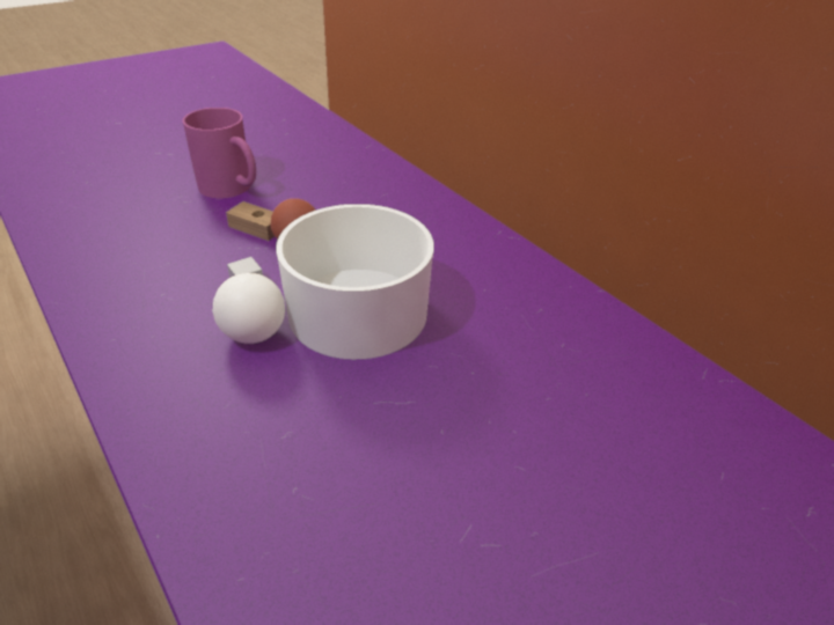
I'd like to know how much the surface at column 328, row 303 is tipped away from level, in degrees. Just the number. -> 88
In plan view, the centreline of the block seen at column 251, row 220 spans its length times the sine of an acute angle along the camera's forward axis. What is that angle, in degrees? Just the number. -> 28
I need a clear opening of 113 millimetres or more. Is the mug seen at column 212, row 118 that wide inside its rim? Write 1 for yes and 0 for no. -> 0
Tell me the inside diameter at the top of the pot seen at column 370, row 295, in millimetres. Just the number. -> 139
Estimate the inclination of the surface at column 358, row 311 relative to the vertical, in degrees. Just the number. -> 2
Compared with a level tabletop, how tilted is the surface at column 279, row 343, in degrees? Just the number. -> 0
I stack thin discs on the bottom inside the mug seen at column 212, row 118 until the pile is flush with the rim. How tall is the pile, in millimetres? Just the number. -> 89
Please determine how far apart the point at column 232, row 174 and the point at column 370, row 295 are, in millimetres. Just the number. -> 365
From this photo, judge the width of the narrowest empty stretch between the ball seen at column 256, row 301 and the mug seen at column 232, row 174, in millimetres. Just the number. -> 225
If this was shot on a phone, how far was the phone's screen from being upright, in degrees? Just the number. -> 39
